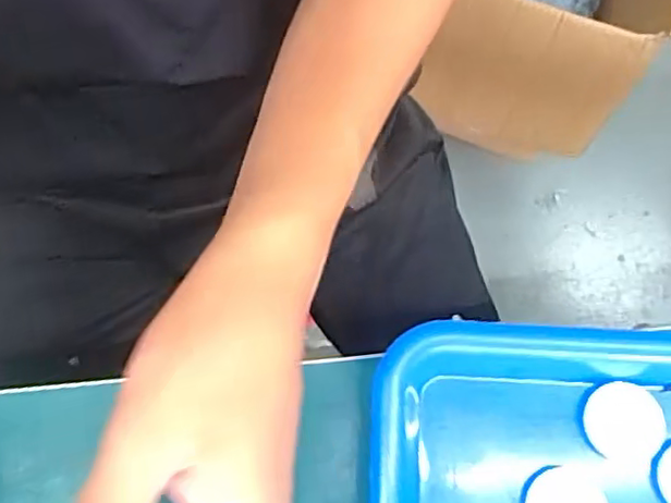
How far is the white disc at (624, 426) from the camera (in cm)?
28.2
